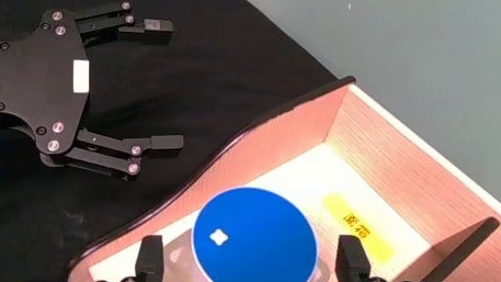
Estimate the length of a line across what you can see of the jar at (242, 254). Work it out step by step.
Actual size ≈ 5.1 cm
Edges: (192, 254), (317, 254)
Size in pixels = 317 − 192 = 125 px
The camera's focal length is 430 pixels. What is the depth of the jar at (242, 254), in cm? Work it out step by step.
Distance from the camera = focal length × actual size ÷ size in pixels = 430 × 5.1 ÷ 125 = 17.5 cm
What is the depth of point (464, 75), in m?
0.377
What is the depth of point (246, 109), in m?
0.440
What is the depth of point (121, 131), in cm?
39.7
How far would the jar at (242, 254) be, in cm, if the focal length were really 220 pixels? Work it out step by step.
Distance from the camera = focal length × actual size ÷ size in pixels = 220 × 5.1 ÷ 125 = 9.0 cm
